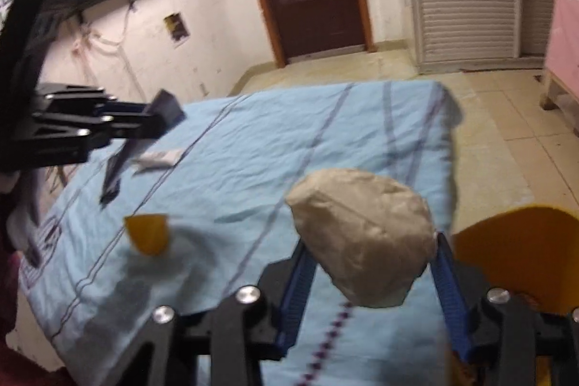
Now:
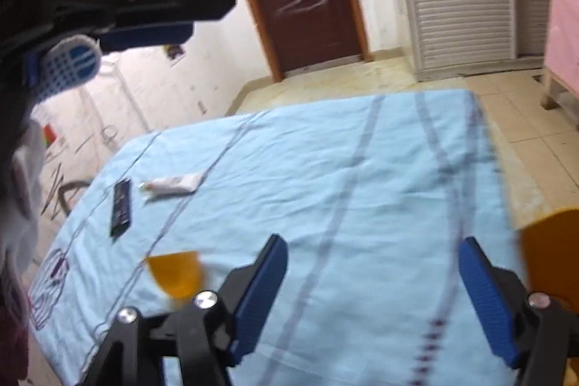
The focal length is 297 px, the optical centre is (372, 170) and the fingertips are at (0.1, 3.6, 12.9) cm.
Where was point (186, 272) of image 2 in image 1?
[155, 232]
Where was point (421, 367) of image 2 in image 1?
[332, 331]
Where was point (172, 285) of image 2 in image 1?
[143, 242]
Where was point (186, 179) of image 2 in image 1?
[170, 154]
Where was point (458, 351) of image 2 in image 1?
[368, 323]
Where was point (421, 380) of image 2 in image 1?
[330, 343]
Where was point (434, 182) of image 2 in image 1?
[380, 165]
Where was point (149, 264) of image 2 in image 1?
[127, 225]
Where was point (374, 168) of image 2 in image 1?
[329, 149]
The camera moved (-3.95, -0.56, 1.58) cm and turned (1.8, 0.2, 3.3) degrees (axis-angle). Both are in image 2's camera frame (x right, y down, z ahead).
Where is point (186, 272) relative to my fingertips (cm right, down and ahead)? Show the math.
Match in image 1: (155, 232)
Lens distortion: too large to triangulate
Estimated depth ≈ 16.0 cm
Right of the camera ≈ -12.5 cm
Down from the camera ≈ 6.8 cm
From the fingertips = (right, down, depth) - fingertips = (-12.5, 6.8, 16.0) - (0.1, 3.6, 12.9) = (-12.6, 3.2, 3.1) cm
Between the fingers? no
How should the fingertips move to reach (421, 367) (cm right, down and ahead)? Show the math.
Match in image 1: (332, 331)
Lens distortion: too large to triangulate
Estimated depth ≈ 11.9 cm
Right of the camera ≈ 2.3 cm
Down from the camera ≈ 9.6 cm
From the fingertips = (right, down, depth) - fingertips = (2.3, 9.6, 11.9) - (0.1, 3.6, 12.9) = (2.2, 6.0, -1.0) cm
Between the fingers? no
